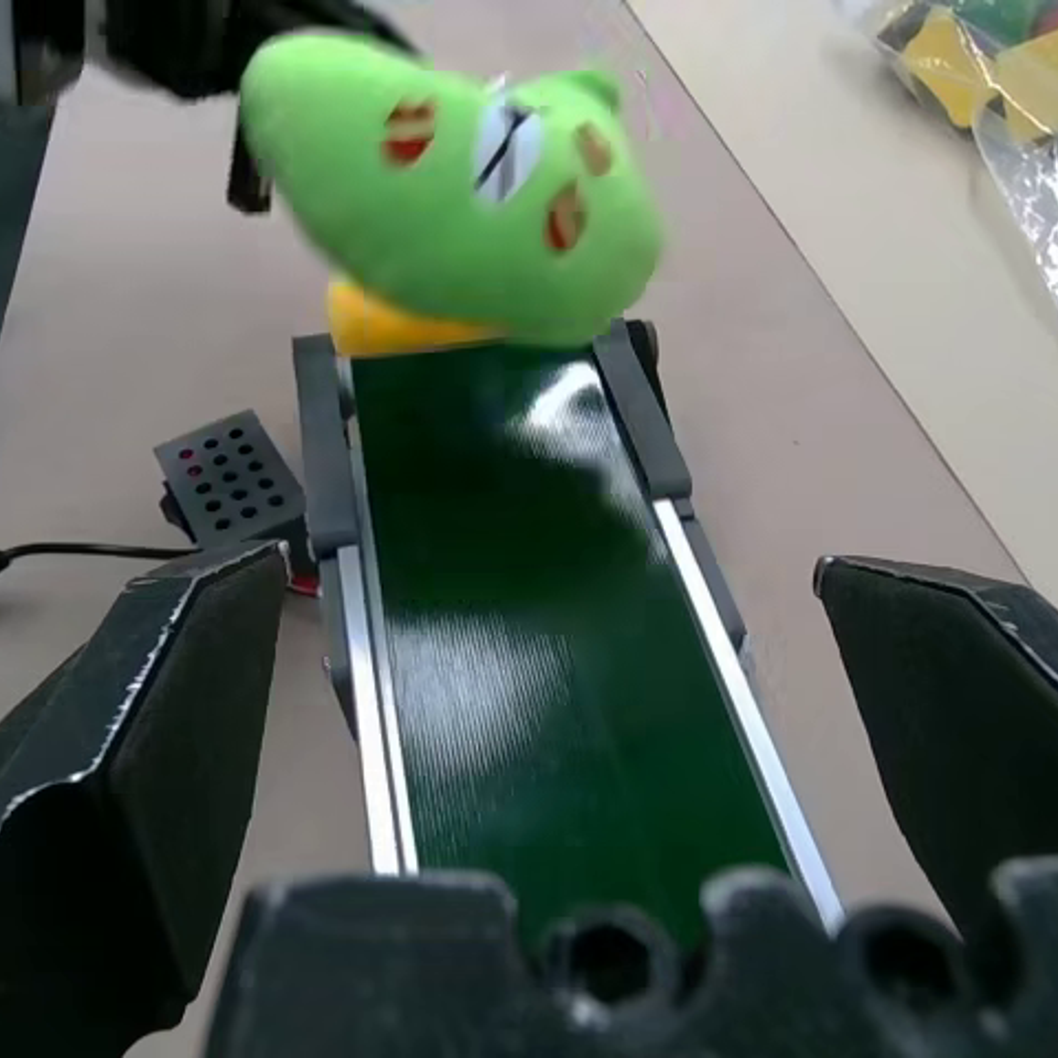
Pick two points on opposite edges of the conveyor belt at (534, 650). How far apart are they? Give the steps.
Real size ≈ 7.8 cm
Edges: (390, 675), (694, 623)
Size in the image = √((694 − 390)² + (675 − 623)²) = 308 px
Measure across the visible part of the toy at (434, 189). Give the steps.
Real size ≈ 8.4 cm
Edges: (282, 196), (641, 180)
Size in the image = √((641 − 282)² + (196 − 180)²) = 359 px
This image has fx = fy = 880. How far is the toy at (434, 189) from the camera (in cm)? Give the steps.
Depth = focal length × real size / size in the image = 880 × 8.4 / 359 = 20.6 cm
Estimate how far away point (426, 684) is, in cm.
21.0
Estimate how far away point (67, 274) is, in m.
0.421
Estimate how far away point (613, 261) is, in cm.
20.8
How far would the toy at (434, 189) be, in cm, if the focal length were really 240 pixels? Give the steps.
Depth = focal length × real size / size in the image = 240 × 8.4 / 359 = 5.6 cm
